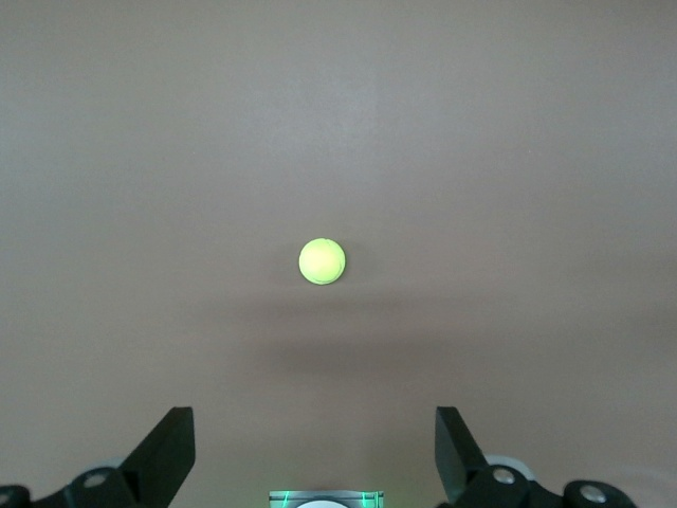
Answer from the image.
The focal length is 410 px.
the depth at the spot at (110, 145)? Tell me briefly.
I'd estimate 59.5cm.

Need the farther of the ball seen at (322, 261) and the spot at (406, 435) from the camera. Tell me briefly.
The spot at (406, 435) is deeper.

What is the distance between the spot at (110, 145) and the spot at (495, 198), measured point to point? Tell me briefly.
Around 56.9cm.

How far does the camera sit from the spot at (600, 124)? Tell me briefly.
Roughly 58.3cm from the viewpoint.

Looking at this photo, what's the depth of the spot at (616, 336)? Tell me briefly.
63.5cm or so.

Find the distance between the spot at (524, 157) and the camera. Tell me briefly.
That's 59.2cm.

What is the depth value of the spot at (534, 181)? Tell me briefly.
Close to 59.7cm.

